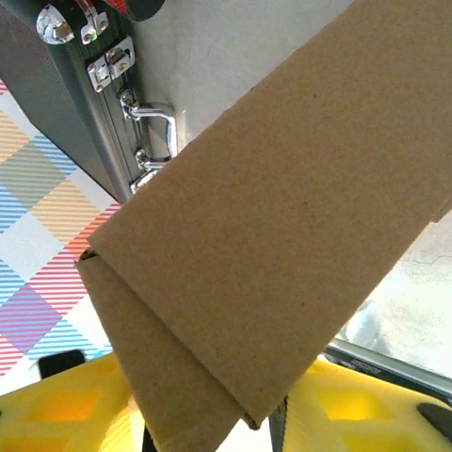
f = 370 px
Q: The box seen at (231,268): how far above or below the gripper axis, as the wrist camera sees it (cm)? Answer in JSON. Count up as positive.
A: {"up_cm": 3.5}
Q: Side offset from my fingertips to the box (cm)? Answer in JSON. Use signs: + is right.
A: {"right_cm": 0.4}
